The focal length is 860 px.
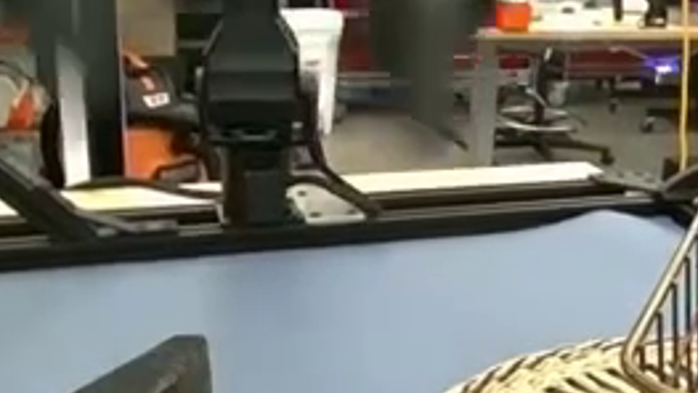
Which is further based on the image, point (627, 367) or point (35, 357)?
point (35, 357)

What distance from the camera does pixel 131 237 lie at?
0.63m

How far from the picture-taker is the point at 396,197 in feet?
2.38

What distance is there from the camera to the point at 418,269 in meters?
0.62

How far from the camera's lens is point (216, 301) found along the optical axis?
1.858 feet

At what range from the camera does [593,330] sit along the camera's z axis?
532mm

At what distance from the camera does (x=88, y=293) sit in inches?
22.66

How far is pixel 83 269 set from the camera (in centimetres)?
61.3

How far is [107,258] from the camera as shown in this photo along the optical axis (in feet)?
2.04

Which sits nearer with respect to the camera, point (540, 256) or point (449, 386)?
point (449, 386)

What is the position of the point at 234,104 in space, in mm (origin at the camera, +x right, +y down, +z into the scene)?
(-82, -66, 626)

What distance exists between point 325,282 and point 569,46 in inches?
81.41

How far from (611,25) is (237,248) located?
2200 mm

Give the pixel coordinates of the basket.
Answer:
(664,389)

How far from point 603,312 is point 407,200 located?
0.710 feet

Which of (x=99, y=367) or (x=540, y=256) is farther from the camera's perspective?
(x=540, y=256)

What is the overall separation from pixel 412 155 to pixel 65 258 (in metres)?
2.95

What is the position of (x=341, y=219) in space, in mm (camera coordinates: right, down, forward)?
(-6, 18, 671)
